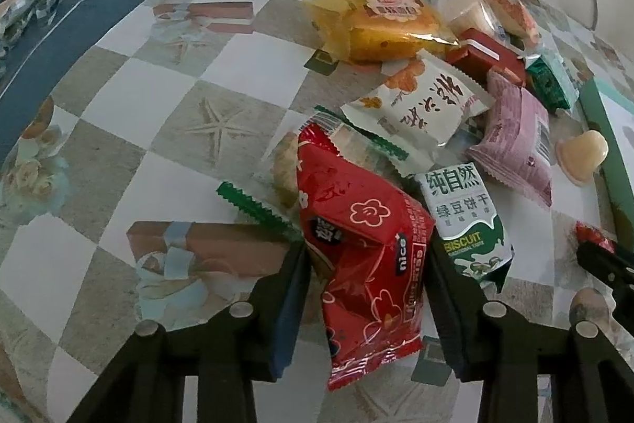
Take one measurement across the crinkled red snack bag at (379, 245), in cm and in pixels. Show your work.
Physical size ≈ 3.8 cm
Edges: (317, 256), (428, 238)
Size in pixels = √((428 − 317)² + (256 − 238)²) = 112 px
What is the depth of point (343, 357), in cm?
8.7
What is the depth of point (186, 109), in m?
0.17
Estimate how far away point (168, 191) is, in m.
0.15
